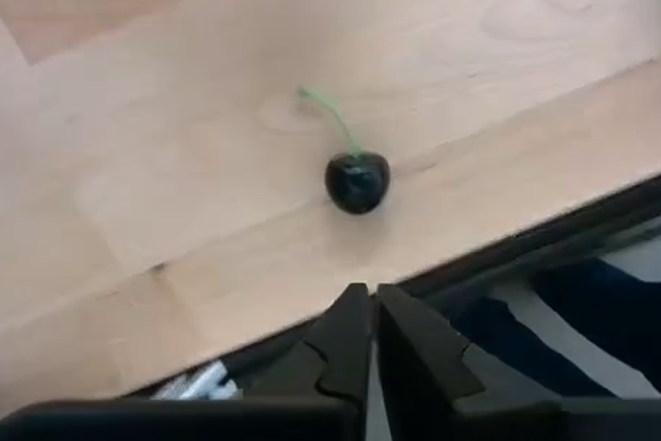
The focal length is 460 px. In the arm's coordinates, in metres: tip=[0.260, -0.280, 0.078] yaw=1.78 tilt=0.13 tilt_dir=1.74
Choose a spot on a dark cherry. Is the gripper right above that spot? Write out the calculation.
Dark cherry: at (357, 172)
Spot straight below the gripper: (336, 203)
Offset right in the picture ≈ 0.008 m
Offset up in the picture ≈ 0.014 m
Picture right, in the arm's axes = (cos(yaw), sin(yaw)) = (cos(1.78), sin(1.78)) = (-0.208, 0.978)
Picture up, in the arm's axes = (-sin(yaw), cos(yaw)) = (-0.978, -0.208)
Move = offset right × picture right + offset up × picture up = 0.008 × (-0.208, 0.978) + 0.014 × (-0.978, -0.208) = (-0.015, 0.005) m
Target = tip + move = (0.260, -0.280) + (-0.015, 0.005) = (0.245, -0.275) m
Length of the move = √((-0.015)² + 0.005²) = 0.016 m
Lined up (within 0.02 m)? 0.016 < 0.02, so yes
